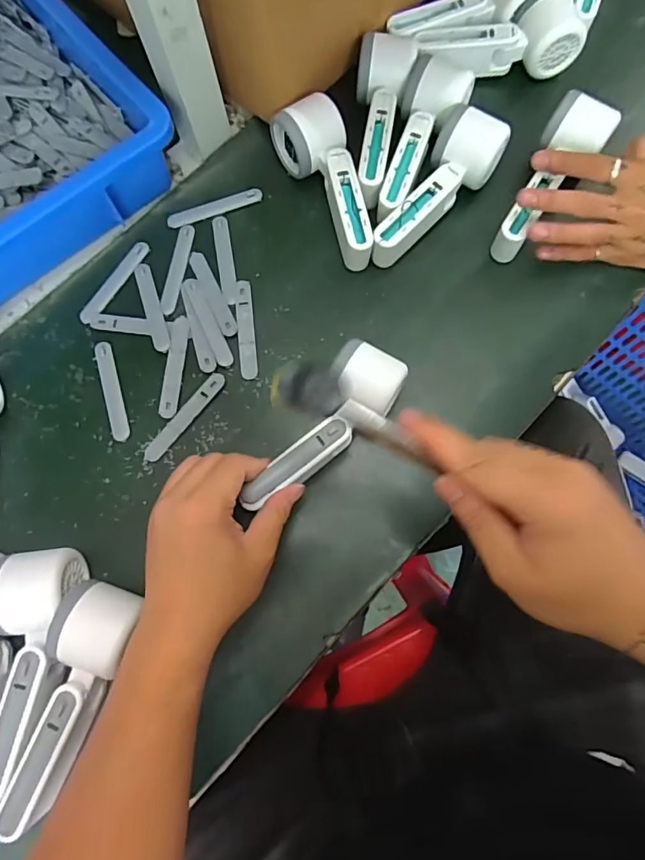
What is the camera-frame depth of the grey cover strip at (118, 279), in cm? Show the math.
Opposite edges: (146, 244), (82, 323)
Real size parallel to the image plane ≈ 9.7 cm
Size in pixels = √((146 − 82)² + (323 − 244)²) = 102 px
Focal length ≈ 500 px
Depth = focal length × real size ÷ size in pixels = 500 × 9.7 ÷ 102 = 47.5 cm
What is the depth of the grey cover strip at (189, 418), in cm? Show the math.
Opposite edges: (222, 374), (144, 462)
Real size parallel to the image plane ≈ 10.5 cm
Size in pixels = √((222 − 144)² + (462 − 374)²) = 118 px
Depth = focal length × real size ÷ size in pixels = 500 × 10.5 ÷ 118 = 44.5 cm
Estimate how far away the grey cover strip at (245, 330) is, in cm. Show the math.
Opposite edges: (242, 280), (250, 380)
Real size parallel to the image plane ≈ 9.3 cm
Size in pixels = √((250 − 242)² + (380 − 280)²) = 100 px
Depth = focal length × real size ÷ size in pixels = 500 × 9.3 ÷ 100 = 46.5 cm
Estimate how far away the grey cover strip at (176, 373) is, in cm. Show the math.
Opposite edges: (180, 316), (168, 419)
Real size parallel to the image plane ≈ 9.3 cm
Size in pixels = √((180 − 168)² + (419 − 316)²) = 104 px
Depth = focal length × real size ÷ size in pixels = 500 × 9.3 ÷ 104 = 44.7 cm
